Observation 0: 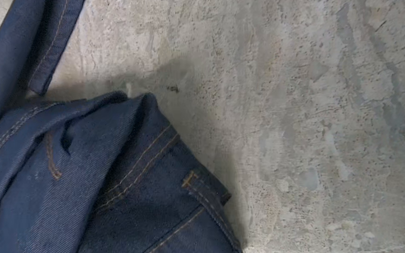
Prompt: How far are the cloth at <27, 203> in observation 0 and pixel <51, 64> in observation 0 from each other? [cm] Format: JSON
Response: {"estimate_cm": 11.5}

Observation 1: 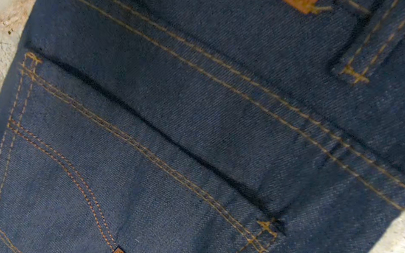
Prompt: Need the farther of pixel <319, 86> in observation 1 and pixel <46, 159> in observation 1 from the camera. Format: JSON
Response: {"estimate": "pixel <46, 159> in observation 1"}

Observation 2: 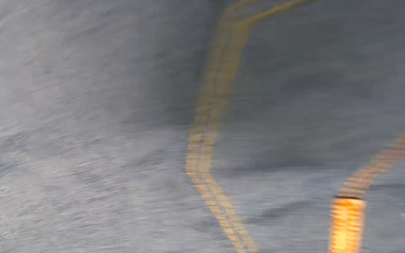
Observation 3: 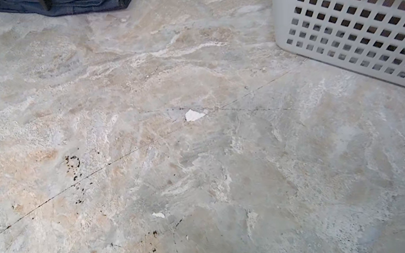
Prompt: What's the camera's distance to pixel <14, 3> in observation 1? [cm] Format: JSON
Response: {"estimate_cm": 19.3}

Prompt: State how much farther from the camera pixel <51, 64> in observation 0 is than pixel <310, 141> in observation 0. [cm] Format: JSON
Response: {"estimate_cm": 4.3}

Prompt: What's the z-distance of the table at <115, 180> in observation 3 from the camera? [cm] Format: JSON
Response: {"estimate_cm": 26.9}

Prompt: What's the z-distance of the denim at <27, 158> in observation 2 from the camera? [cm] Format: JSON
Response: {"estimate_cm": 15.9}

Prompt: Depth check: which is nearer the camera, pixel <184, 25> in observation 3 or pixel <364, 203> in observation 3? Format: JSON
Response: {"estimate": "pixel <364, 203> in observation 3"}

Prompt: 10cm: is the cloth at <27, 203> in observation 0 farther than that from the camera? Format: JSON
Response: {"estimate": true}

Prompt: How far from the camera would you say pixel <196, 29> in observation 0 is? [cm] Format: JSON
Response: {"estimate_cm": 20.3}

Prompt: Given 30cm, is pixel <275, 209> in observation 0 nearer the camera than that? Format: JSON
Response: {"estimate": true}

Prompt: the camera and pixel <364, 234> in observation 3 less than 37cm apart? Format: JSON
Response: {"estimate": true}

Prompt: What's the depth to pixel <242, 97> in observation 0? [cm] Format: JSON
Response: {"estimate_cm": 19.1}

